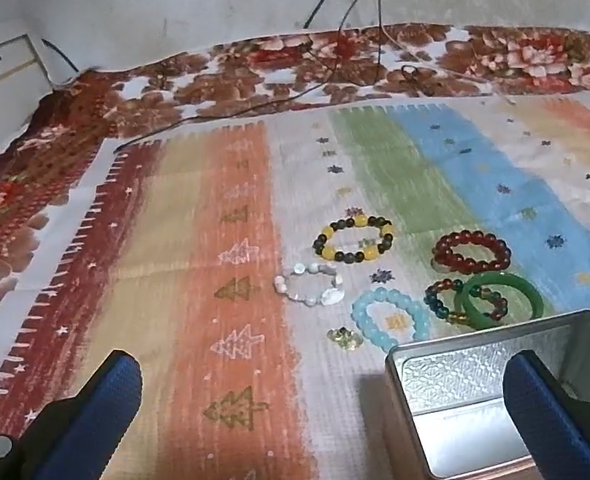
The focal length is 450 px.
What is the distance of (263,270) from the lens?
0.428 meters

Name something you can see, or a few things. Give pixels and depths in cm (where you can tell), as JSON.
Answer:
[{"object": "small gold trinket", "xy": [343, 337], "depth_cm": 34.1}, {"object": "green bangle", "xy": [504, 299]}]

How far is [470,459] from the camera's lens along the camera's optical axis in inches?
9.28

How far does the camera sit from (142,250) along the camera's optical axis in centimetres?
48.2

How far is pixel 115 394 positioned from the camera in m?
0.095

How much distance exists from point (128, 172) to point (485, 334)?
59.9 cm

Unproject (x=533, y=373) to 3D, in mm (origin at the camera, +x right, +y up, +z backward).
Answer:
(55, -32, -91)

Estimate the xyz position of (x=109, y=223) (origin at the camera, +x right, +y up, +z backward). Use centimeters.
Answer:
(-24.0, 2.1, -54.3)

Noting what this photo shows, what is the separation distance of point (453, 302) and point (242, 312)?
0.592ft

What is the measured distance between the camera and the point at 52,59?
1.102m

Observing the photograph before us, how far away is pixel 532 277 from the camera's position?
375 mm

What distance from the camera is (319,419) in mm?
276

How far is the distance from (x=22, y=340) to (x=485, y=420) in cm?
39.7

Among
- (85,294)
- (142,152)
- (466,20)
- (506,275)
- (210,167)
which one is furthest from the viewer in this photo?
(466,20)

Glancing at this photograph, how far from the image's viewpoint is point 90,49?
112.5 cm

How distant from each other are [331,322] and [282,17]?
100.1cm

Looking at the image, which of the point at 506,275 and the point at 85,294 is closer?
the point at 506,275

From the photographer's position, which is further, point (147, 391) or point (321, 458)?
point (147, 391)
